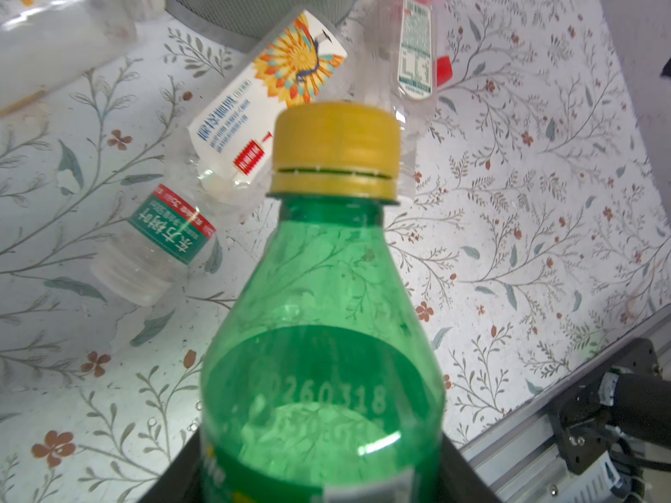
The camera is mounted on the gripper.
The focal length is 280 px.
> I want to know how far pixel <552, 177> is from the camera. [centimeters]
36.5
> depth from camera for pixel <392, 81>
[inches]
8.4
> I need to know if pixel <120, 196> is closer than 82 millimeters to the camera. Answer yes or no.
No
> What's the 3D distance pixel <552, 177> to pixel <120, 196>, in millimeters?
457
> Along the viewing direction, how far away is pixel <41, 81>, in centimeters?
15.6
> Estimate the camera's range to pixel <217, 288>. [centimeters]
20.2
